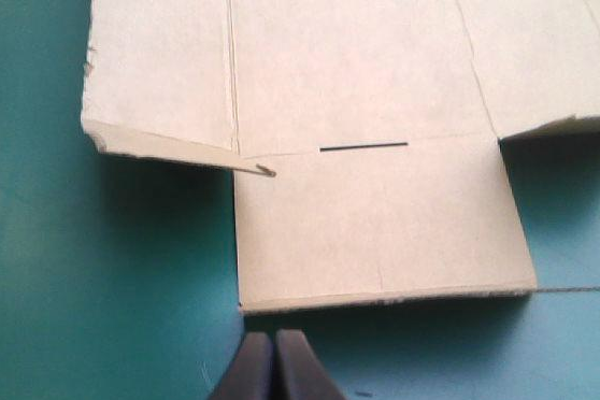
**Question:** fingertips to the cover at column 381, row 226 under 40 centimeters?
**Answer:** Yes

